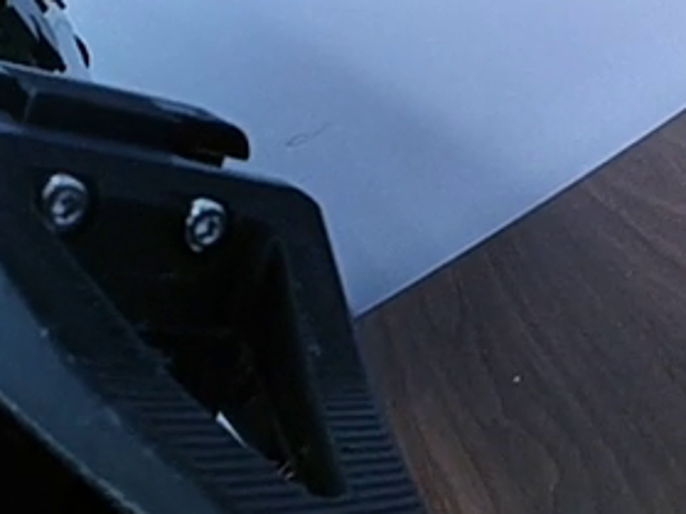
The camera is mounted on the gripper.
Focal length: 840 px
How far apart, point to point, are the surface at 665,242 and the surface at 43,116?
Looks like 489mm.

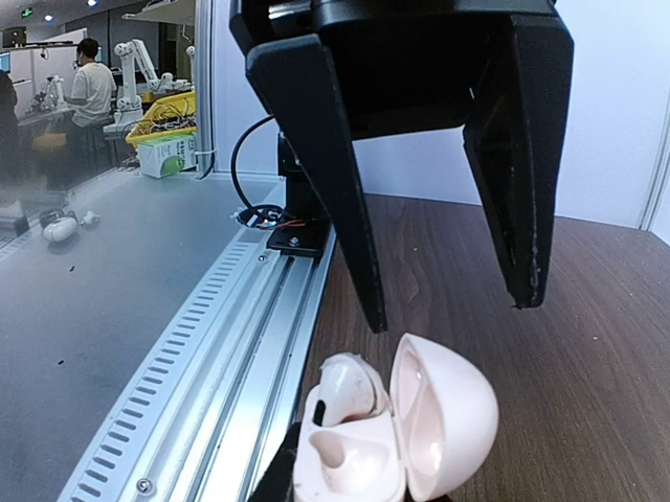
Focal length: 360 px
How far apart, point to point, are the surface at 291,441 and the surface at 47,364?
Looks like 282mm.

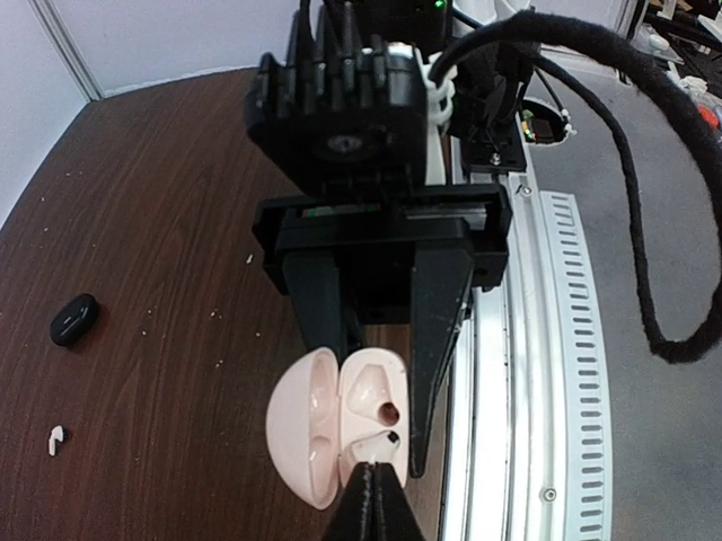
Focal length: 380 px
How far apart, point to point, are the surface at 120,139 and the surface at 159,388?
Looks like 426mm.

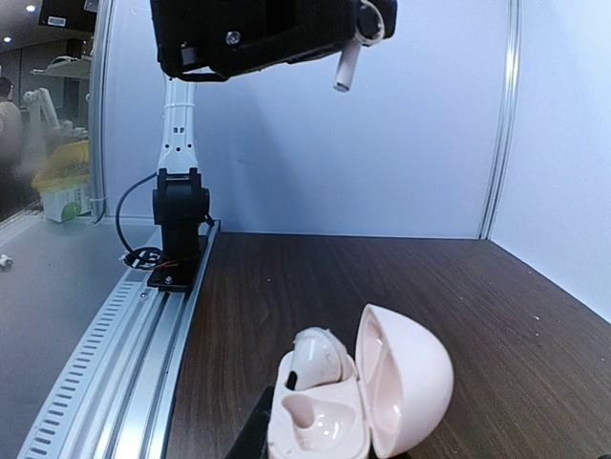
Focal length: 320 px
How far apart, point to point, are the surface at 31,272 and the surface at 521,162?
Looks like 1088mm.

